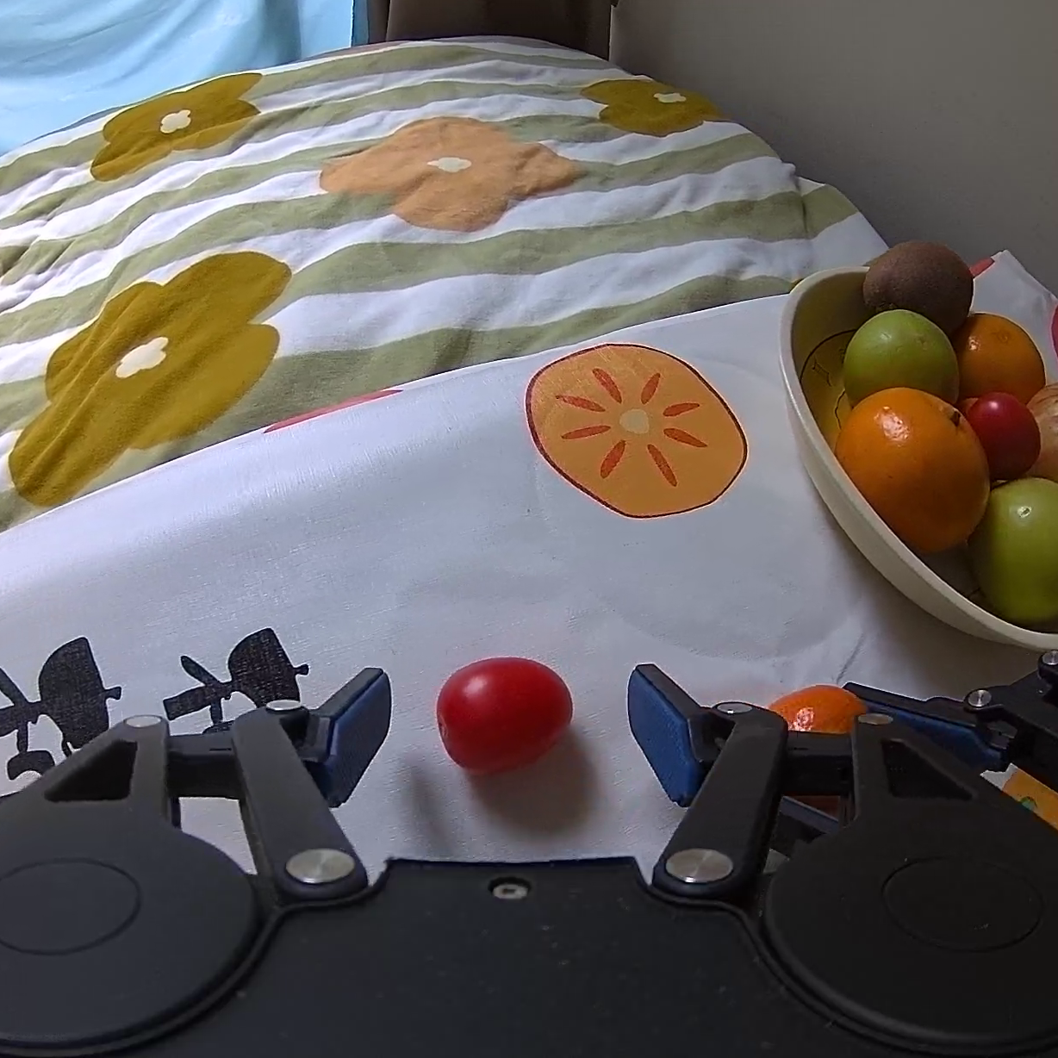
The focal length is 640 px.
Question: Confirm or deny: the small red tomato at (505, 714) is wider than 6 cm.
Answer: No.

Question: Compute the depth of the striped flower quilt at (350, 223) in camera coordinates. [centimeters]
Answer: ~58.0 cm.

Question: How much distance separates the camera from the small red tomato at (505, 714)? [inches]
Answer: ~6.1 in.

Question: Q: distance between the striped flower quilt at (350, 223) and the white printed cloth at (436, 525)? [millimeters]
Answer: ~504 mm.

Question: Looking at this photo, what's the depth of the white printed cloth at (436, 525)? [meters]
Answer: ~0.208 m.

